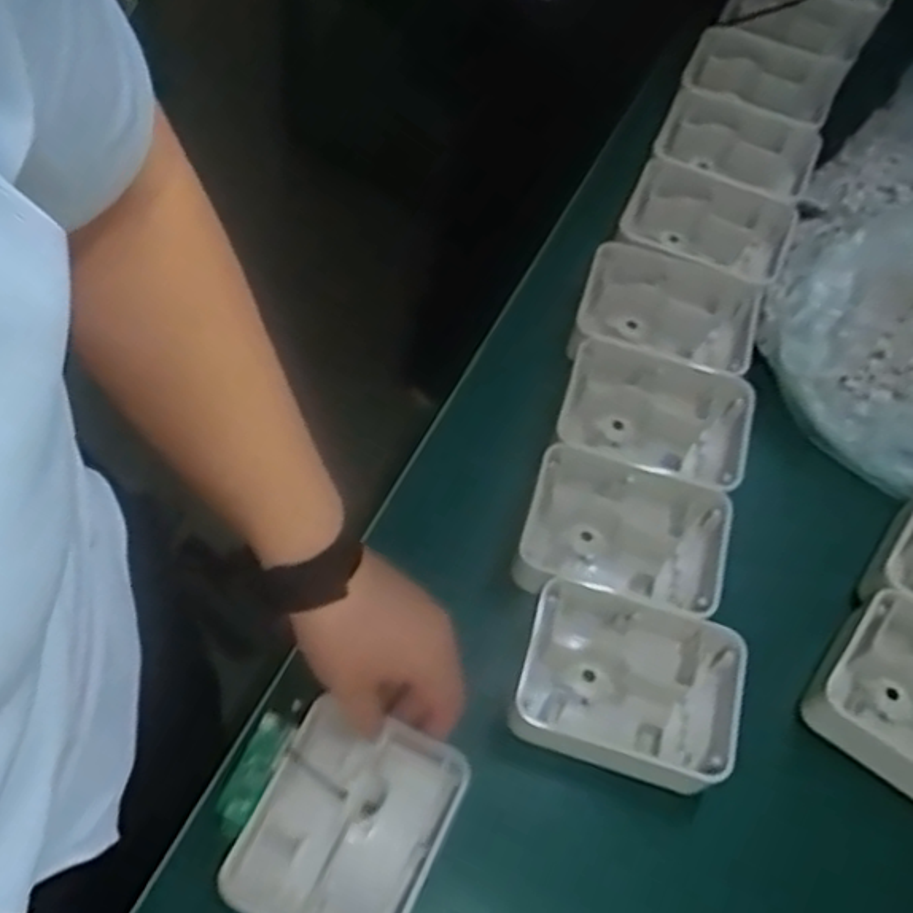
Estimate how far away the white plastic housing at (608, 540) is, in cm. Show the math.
Edge pixels: (527, 514), (726, 552)
True size ≈ 13.6 cm
Size in pixels = √((726 − 527)² + (552 − 514)²) = 203 px
Focal length ≈ 950 px
Depth = focal length × true size ÷ size in pixels = 950 × 13.6 ÷ 203 = 63.6 cm
